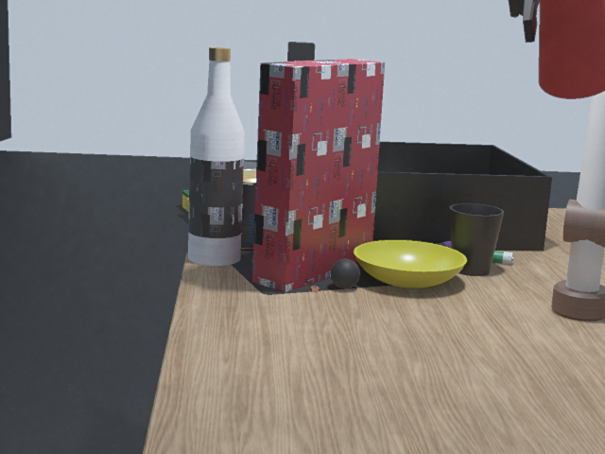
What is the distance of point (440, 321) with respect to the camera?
116.5 cm

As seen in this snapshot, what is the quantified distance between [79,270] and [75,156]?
2.407 metres

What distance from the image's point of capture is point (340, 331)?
1113 mm

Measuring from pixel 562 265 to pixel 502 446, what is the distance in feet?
2.099

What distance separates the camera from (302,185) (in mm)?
1226

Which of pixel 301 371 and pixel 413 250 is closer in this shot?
pixel 301 371

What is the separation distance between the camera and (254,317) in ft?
3.759

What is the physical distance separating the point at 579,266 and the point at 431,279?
189 mm

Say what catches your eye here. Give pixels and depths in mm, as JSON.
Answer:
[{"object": "cup", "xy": [475, 235], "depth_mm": 1334}, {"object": "bowl", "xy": [409, 260], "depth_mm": 1371}]

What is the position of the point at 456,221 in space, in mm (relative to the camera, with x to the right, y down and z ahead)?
(218, -7, 1345)

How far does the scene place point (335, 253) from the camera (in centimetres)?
131.3

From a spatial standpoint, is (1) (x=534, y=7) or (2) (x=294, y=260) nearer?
(1) (x=534, y=7)

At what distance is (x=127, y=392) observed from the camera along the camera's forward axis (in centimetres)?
258.5

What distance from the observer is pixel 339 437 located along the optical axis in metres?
0.851

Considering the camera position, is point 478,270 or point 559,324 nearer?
point 559,324

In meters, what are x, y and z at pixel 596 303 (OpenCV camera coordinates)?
(0.367, 0.095, 1.182)

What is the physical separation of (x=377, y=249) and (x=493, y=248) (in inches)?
6.51

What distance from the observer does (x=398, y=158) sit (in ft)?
5.730
